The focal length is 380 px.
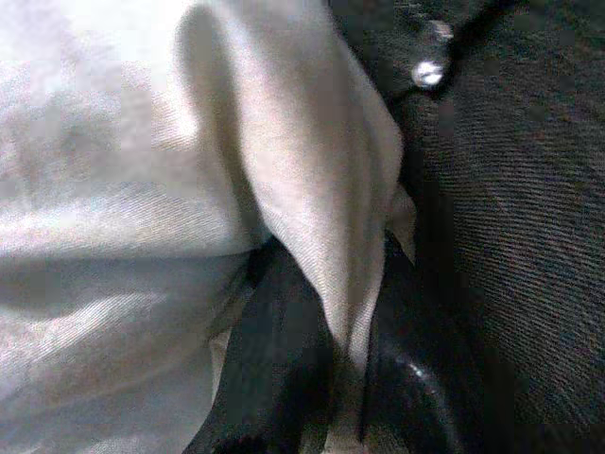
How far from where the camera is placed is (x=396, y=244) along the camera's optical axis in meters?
0.07

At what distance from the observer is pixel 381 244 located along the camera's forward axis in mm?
70

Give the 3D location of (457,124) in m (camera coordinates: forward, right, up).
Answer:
(0.082, 0.033, 0.021)

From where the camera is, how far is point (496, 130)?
77mm

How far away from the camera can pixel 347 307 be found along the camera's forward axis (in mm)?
63

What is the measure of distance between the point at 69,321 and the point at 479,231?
8.1 centimetres

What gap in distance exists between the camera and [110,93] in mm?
65

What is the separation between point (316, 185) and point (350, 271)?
15 mm

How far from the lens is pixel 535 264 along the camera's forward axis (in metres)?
0.07

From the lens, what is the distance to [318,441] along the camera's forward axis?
64mm

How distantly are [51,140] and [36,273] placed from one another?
0.077ft

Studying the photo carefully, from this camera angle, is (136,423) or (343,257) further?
(136,423)

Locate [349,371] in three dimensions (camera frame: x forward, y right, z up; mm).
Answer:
(65, 8, -25)

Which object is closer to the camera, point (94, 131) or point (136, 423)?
point (94, 131)

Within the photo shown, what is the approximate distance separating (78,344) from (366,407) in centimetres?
5.2

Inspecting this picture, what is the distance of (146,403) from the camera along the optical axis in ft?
0.28

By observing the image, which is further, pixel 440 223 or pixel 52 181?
pixel 440 223

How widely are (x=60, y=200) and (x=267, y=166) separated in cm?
3.6

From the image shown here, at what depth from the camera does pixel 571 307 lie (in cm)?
7.0

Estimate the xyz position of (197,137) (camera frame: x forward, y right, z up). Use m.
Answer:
(0.062, -0.017, 0.014)
